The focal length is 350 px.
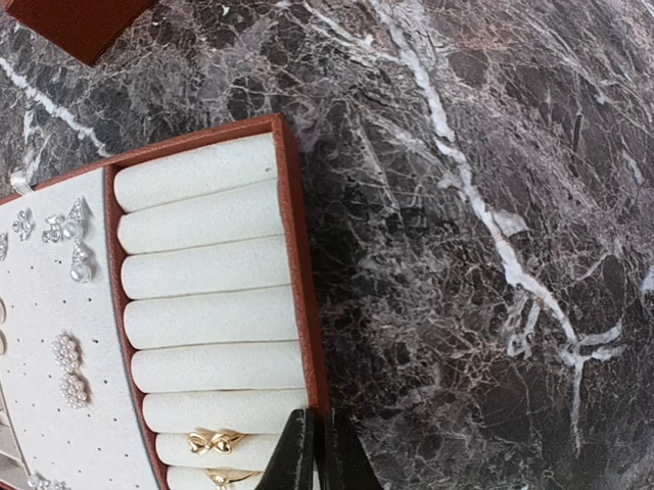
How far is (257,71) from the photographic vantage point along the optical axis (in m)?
0.119

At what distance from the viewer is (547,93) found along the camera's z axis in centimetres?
10.5

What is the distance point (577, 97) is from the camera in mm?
104

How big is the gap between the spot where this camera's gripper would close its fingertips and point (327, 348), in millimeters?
27

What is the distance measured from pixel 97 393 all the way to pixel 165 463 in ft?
0.109

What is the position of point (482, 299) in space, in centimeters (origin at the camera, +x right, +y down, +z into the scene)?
(5.5, 1.8, 10.8)

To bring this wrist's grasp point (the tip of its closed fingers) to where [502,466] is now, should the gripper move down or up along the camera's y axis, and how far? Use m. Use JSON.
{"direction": "down", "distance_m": 0.033}

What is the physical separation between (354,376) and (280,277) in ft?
0.154

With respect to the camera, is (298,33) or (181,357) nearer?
(181,357)

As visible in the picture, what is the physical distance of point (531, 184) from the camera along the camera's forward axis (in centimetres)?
10.6

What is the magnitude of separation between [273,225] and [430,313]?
5.9 centimetres

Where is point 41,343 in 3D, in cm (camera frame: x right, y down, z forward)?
(-10.5, 3.7, 10.1)

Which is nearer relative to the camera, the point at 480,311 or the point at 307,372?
the point at 307,372

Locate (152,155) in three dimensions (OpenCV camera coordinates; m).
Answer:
(-0.051, -0.028, 0.099)

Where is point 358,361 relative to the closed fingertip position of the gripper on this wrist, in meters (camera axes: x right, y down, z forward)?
(0.013, -0.013, 0.019)

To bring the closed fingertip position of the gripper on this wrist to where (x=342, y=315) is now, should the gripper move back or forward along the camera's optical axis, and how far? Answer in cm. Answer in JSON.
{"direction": "forward", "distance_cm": 2.0}

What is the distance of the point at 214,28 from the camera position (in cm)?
12.2

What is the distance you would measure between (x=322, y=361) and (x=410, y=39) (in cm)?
11.6

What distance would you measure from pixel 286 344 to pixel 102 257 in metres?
0.065

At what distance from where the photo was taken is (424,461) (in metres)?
0.108

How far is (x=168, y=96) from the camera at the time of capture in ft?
0.406

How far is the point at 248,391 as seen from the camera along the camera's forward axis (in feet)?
0.299

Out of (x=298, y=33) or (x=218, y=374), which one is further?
(x=298, y=33)

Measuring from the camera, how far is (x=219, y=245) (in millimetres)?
95

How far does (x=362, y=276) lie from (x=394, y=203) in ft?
0.085
